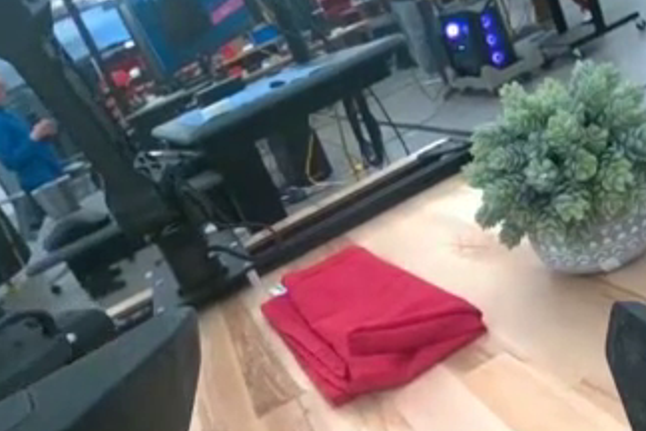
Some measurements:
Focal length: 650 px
Figure out the distance from the fingertips to the red cloth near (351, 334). Measure in centimeters. Roughly is fine. Format: JSON -> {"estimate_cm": 36}
